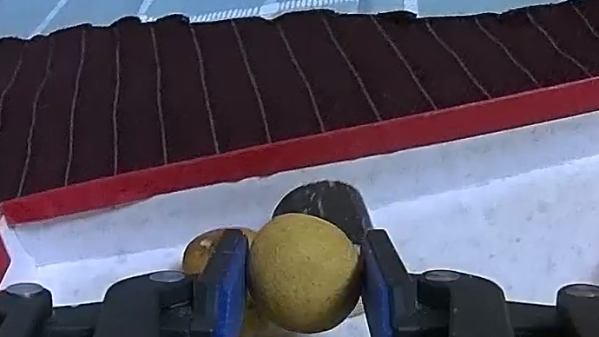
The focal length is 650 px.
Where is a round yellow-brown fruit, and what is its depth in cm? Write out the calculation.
Position in the image: (307, 270)
Opposite edges: (301, 332), (309, 216)
Span in pixels = √((309 - 301)² + (332 - 216)²) = 116 px
True span ≈ 2.6 cm
Depth = focal length × true span / span in pixels = 650 × 2.6 / 116 = 14.6 cm
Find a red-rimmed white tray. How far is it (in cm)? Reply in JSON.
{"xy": [538, 192], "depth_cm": 22.4}
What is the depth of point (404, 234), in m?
0.22
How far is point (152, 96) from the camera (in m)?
0.33
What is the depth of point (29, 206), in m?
0.22
